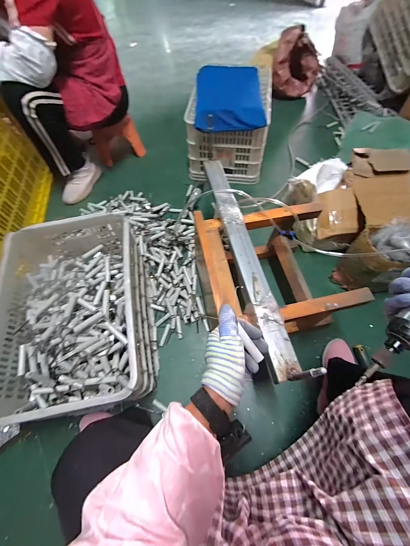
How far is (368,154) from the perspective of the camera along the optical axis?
2.699 feet

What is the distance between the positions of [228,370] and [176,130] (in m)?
1.441

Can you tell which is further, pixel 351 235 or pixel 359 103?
pixel 359 103

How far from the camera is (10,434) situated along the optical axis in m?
0.726

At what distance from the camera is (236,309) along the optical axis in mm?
593

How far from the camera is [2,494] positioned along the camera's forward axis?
2.184ft

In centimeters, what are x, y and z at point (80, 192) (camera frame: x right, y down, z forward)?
(-60.4, -39.1, 115.0)

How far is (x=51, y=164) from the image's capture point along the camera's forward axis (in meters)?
1.059

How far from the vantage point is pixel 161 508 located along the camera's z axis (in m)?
0.247

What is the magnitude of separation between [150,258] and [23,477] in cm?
76.3

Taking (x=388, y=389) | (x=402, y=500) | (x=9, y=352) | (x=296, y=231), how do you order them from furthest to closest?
(x=296, y=231) > (x=9, y=352) > (x=388, y=389) > (x=402, y=500)

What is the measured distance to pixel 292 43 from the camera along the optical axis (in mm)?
1369

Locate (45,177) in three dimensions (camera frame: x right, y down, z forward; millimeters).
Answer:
(-814, -484, 1210)

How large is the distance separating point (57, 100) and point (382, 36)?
5.621ft

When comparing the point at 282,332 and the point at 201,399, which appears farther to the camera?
the point at 282,332

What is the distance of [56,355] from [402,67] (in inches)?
77.11

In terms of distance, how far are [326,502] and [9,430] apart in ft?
2.871

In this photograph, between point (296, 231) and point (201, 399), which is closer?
point (201, 399)

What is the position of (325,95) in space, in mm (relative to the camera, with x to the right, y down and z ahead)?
(747, -1103, 1472)

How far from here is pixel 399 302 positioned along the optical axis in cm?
30.9

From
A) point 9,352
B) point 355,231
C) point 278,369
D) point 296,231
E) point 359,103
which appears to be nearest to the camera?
point 278,369

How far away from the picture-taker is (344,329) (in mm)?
797

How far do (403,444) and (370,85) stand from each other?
183.3 centimetres
